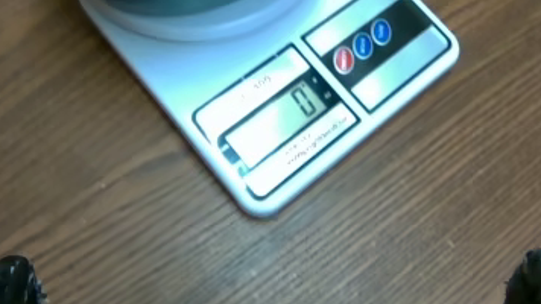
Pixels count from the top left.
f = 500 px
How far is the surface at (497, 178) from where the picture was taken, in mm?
Around 257 mm.
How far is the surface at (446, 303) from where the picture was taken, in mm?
Around 236 mm.
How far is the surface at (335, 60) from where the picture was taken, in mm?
Around 258 mm.
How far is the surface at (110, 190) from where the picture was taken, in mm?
Around 252 mm.
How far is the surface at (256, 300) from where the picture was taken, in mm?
Around 235 mm.
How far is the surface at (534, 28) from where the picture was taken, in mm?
Around 291 mm.
